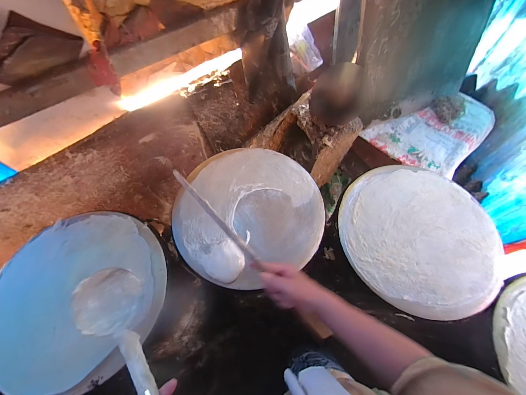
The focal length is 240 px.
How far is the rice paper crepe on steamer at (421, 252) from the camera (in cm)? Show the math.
Endpoints: (341, 243), (502, 243)
Real span ~ 39.6 cm
Span in the image = 502 - 341 = 161 px
Distance = focal length * real span / span in the image = 240 * 39.6 / 161 = 59.0 cm
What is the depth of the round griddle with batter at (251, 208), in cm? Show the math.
Endpoints: (171, 219), (325, 219)
Real span ~ 38.7 cm
Span in the image = 325 - 171 = 154 px
Distance = focal length * real span / span in the image = 240 * 38.7 / 154 = 60.3 cm
